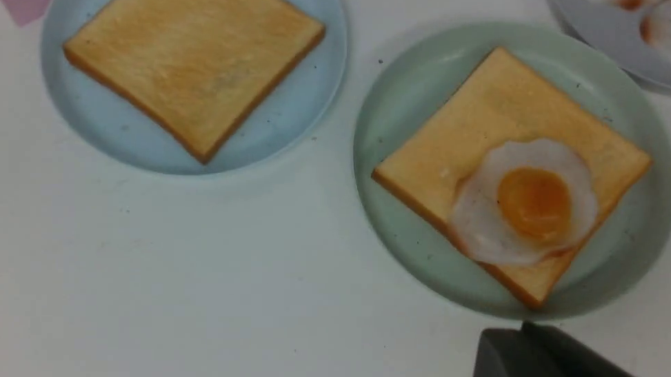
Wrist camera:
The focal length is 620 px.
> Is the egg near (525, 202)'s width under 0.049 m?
no
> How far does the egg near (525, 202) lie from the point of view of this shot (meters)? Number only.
0.334
